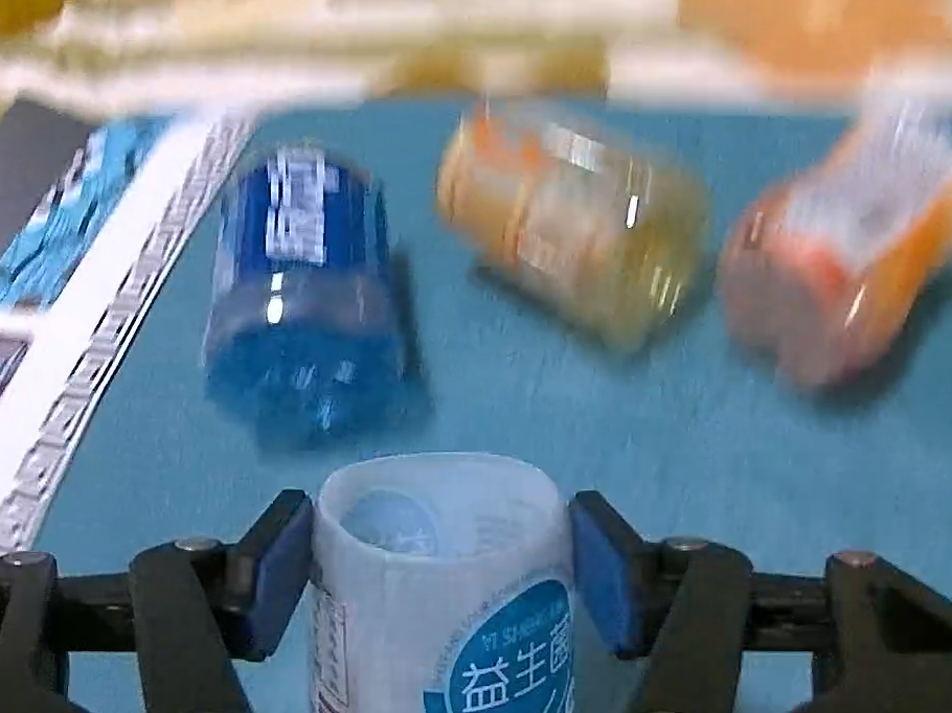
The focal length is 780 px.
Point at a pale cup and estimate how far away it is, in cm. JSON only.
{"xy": [447, 569], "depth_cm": 11.0}
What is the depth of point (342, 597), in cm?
11.7
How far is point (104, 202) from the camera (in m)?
0.40
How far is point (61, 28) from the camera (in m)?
1.01
